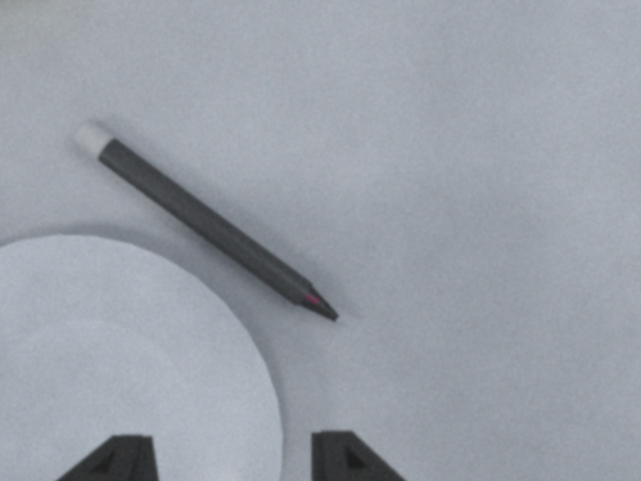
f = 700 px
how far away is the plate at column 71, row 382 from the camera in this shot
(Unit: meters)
approximately 0.283 m
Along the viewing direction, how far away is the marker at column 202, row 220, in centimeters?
approximately 26.9 cm
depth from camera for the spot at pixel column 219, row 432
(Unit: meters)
approximately 0.279 m
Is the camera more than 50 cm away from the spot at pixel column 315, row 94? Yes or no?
no
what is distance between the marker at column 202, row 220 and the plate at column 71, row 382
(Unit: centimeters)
approximately 8.9 cm
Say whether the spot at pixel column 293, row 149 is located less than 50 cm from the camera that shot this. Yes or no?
yes
